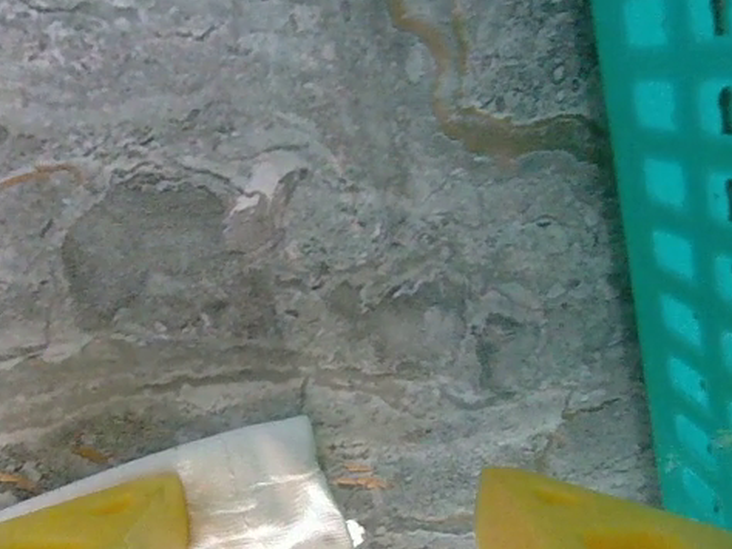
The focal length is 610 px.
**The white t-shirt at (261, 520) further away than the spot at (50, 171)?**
Yes

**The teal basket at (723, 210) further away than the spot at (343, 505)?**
No

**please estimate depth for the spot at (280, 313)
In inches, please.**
3.6 in

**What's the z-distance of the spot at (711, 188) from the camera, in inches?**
3.0 in

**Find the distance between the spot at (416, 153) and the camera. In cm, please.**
9.3 cm

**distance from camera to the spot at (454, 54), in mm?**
91 mm

